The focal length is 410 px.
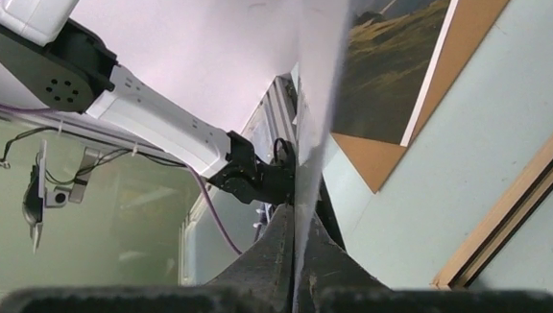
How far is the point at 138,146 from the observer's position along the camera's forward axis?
96.3 centimetres

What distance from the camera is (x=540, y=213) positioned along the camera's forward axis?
0.33 metres

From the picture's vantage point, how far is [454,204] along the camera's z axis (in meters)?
0.41

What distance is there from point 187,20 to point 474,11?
1.766 ft

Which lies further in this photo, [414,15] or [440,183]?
[414,15]

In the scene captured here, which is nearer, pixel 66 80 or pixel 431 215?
pixel 431 215

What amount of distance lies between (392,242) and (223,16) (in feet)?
1.84

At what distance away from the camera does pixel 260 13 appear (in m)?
0.82

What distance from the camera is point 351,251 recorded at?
1.722 ft

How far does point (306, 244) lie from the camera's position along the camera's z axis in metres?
0.10

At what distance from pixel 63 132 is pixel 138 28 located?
0.30 metres

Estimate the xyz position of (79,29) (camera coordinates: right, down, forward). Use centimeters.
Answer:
(-22.8, -14.8, 49.1)

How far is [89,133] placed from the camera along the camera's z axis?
927 mm

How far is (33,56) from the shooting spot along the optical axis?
0.45 metres

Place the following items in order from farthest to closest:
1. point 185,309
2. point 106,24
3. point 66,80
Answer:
point 106,24
point 66,80
point 185,309

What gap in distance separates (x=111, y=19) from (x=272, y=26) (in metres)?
0.30

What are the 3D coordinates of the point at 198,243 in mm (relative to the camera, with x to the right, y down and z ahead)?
(-197, 221, 1059)
